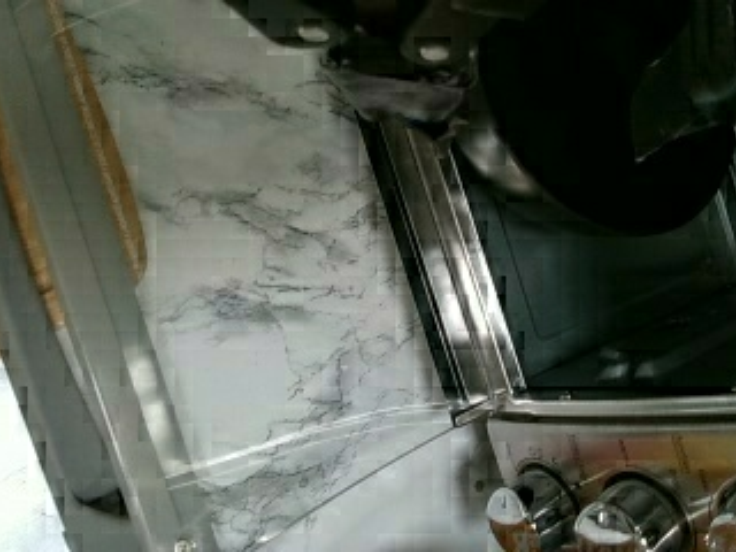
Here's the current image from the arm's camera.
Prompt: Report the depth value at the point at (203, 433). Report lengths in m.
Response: The distance from the camera to the point at (203, 433) is 0.322 meters.

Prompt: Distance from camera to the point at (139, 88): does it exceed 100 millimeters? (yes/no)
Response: yes

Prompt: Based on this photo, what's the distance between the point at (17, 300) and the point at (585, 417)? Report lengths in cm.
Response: Going straight from the point at (17, 300) to the point at (585, 417) covers 22.5 centimeters.

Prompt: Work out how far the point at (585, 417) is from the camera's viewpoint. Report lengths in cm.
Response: The z-distance from the camera to the point at (585, 417) is 29.1 centimeters.

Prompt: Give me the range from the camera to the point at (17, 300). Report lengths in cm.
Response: From the viewpoint of this photo, the point at (17, 300) is 27.1 centimeters away.

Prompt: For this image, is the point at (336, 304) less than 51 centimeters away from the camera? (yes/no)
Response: yes

